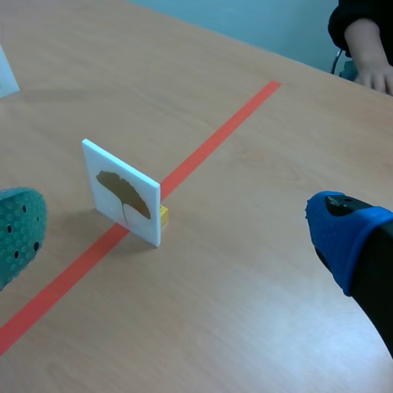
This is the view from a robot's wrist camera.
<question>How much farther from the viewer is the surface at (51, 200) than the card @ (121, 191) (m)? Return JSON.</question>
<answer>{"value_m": 0.070}</answer>
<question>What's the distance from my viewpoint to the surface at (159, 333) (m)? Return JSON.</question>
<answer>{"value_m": 0.292}</answer>
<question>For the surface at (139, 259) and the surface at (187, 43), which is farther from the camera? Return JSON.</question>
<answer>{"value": "surface at (187, 43)"}</answer>
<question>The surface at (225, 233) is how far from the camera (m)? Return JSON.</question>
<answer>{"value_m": 0.361}</answer>
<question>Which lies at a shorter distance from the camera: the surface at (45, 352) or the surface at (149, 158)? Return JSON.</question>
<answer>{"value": "surface at (45, 352)"}</answer>
